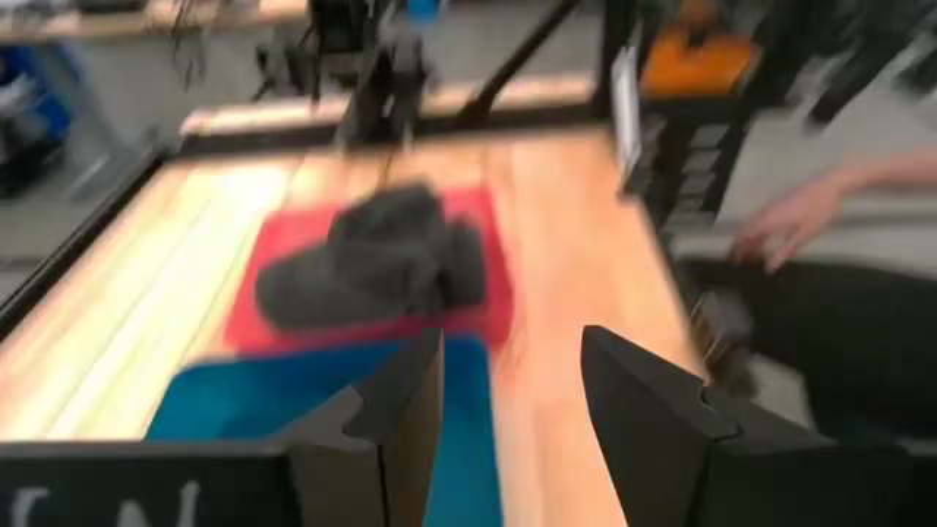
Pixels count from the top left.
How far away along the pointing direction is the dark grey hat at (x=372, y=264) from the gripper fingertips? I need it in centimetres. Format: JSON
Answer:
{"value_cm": 31}
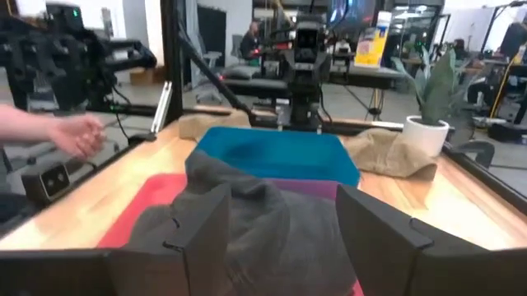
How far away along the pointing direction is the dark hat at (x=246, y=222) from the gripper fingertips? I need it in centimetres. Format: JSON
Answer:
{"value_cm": 11}
